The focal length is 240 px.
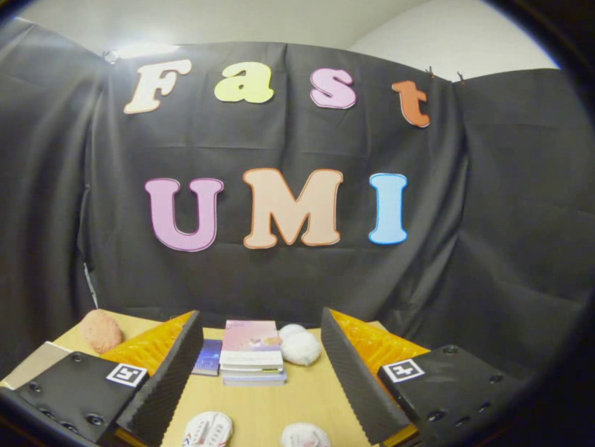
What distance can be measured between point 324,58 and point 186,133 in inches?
28.93

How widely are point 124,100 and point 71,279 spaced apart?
0.936 meters

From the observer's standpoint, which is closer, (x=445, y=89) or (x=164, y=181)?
(x=164, y=181)

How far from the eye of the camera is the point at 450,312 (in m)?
0.868

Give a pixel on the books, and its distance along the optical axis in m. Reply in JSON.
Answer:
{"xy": [251, 350], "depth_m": 0.542}

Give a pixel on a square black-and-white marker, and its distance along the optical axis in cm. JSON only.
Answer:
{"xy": [127, 375], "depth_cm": 5.4}

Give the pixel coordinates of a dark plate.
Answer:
[75, 394]

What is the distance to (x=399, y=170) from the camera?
0.929 m

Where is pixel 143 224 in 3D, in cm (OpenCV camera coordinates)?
(-59.5, 0.7, 79.2)

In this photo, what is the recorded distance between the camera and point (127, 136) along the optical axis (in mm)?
739

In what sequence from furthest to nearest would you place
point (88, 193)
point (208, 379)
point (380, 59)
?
point (380, 59), point (88, 193), point (208, 379)

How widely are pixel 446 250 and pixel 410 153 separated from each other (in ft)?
1.699

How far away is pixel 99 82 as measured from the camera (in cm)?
64.8

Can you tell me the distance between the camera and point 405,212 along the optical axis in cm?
94.1

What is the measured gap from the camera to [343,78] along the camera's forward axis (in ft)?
2.827

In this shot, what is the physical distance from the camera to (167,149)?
2.560ft

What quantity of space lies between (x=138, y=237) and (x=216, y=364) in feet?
2.043

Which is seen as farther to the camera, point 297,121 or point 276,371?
point 297,121

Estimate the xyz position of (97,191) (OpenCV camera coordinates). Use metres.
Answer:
(-0.815, -0.151, 0.723)

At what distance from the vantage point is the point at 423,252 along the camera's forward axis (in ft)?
3.118
